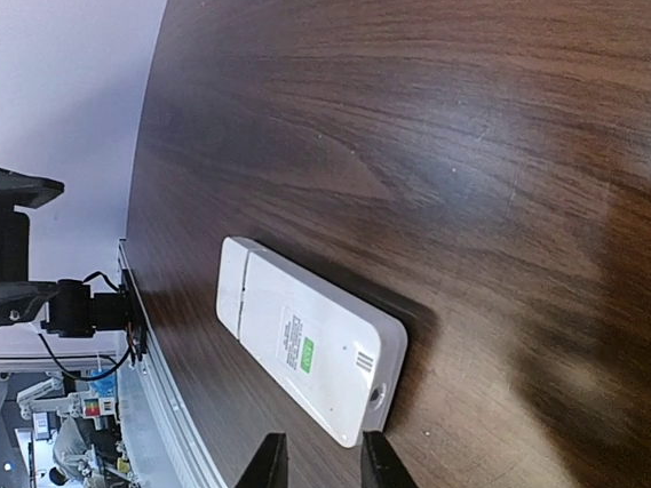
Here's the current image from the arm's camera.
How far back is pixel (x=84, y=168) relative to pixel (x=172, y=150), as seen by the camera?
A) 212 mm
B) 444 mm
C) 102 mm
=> A
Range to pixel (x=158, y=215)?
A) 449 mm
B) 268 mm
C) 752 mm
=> A
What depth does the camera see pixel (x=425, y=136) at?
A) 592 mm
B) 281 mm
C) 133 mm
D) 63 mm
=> C
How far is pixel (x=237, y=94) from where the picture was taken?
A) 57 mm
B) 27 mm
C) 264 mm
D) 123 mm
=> C
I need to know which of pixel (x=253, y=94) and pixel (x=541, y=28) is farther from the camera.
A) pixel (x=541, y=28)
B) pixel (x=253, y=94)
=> B
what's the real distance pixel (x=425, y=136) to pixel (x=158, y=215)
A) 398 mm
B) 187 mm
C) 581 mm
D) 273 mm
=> A
